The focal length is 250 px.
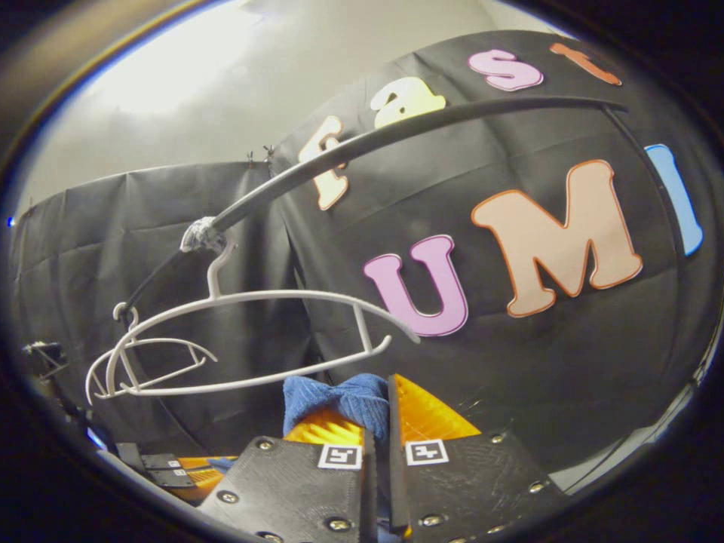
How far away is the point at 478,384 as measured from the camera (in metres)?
0.497

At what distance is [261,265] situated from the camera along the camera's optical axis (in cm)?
81.2

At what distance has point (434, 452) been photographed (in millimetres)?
54

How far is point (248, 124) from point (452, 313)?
1.319 m

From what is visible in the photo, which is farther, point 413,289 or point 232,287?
point 232,287

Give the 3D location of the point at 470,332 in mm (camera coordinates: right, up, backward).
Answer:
(255, -161, -511)

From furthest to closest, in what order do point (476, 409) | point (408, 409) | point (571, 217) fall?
1. point (476, 409)
2. point (571, 217)
3. point (408, 409)

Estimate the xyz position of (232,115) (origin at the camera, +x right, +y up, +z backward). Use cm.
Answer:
(-67.4, 90.8, -85.1)

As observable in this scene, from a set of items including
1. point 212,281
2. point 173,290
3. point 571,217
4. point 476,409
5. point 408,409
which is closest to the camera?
point 408,409

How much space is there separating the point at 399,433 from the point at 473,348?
1.713ft

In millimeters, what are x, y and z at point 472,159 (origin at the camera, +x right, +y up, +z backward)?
(243, 287, -447)

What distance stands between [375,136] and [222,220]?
0.152 meters

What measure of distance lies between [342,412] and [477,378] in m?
0.558

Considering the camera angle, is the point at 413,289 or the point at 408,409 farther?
the point at 413,289

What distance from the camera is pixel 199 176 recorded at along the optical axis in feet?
2.503

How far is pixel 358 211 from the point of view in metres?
0.689

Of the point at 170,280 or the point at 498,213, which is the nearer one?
the point at 498,213

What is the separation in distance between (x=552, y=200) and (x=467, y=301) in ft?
1.038

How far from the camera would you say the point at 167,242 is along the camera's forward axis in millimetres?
609

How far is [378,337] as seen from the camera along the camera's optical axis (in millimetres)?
683

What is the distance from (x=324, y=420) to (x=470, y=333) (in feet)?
1.694

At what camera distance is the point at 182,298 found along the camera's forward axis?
0.594 metres

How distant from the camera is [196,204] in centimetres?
72.3
